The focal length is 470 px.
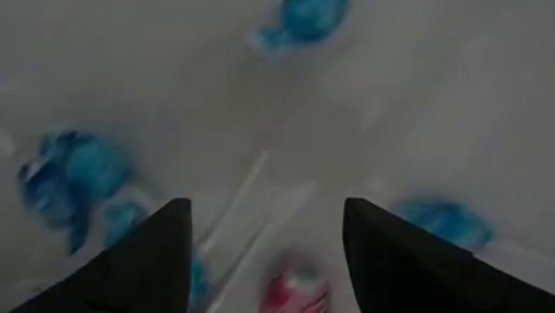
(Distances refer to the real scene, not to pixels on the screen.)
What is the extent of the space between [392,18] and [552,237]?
0.117 metres

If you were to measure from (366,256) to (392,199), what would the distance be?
0.366 ft

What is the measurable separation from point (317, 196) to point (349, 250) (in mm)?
93

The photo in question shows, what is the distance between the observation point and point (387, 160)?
198 millimetres

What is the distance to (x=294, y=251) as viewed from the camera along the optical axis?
0.201 meters

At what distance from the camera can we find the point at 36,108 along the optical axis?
17.8 cm

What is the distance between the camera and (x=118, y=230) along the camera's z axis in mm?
188

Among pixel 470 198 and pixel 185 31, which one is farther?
pixel 470 198

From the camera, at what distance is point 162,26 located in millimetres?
178

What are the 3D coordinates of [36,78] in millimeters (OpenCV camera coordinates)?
(-96, -31, 176)

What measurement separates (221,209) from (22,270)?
0.089 metres

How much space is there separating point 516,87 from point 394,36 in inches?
2.18

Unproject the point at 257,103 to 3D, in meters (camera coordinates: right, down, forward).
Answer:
(-0.009, -0.022, 0.188)

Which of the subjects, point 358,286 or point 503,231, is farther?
point 503,231

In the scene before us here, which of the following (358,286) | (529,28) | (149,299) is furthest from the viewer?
(529,28)

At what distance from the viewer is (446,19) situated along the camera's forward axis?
191mm

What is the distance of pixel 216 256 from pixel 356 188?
0.214ft

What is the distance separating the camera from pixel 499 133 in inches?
7.95

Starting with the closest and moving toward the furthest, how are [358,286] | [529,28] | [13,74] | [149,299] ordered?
[149,299], [358,286], [13,74], [529,28]

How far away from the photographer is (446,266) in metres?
0.076

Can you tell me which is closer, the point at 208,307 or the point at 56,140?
the point at 56,140

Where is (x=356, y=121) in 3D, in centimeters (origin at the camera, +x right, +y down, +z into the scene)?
(3.2, -1.4, 19.4)

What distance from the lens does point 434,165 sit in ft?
0.660
